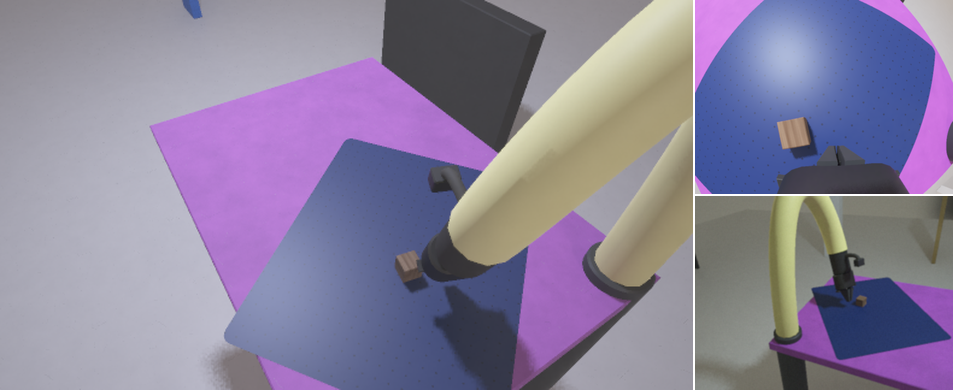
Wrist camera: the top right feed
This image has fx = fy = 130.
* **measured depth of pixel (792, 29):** 189 mm
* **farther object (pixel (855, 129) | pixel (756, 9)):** pixel (756, 9)
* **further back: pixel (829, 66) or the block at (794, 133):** pixel (829, 66)
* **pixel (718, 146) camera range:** 148 mm
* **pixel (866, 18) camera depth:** 201 mm
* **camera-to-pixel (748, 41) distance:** 183 mm
